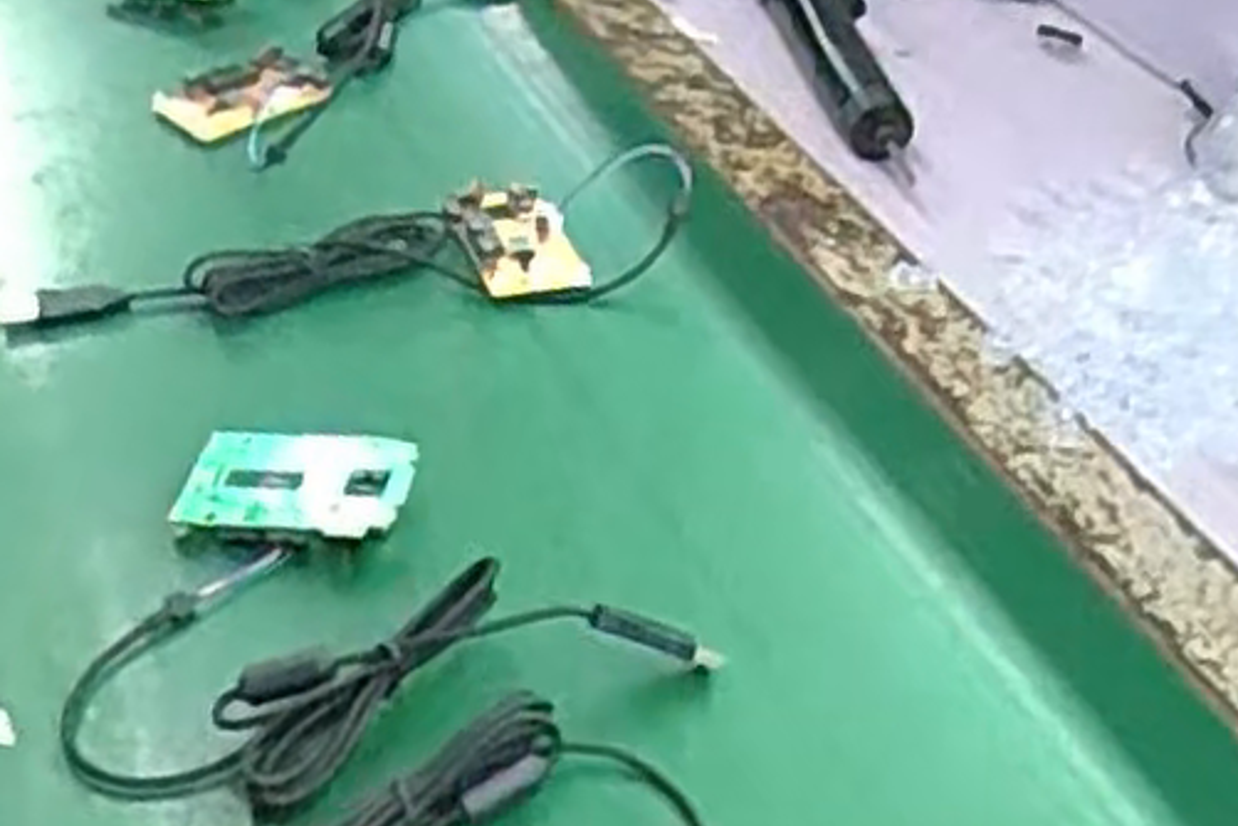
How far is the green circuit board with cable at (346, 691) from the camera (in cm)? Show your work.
Endpoints: (87, 788), (618, 607)
Real size ≈ 18.3 cm
Apparent size = √((618 − 87)² + (788 − 607)²) = 561 px
Focal length ≈ 1620 px
Distance from the camera = focal length × real size / apparent size = 1620 × 18.3 / 561 = 52.8 cm
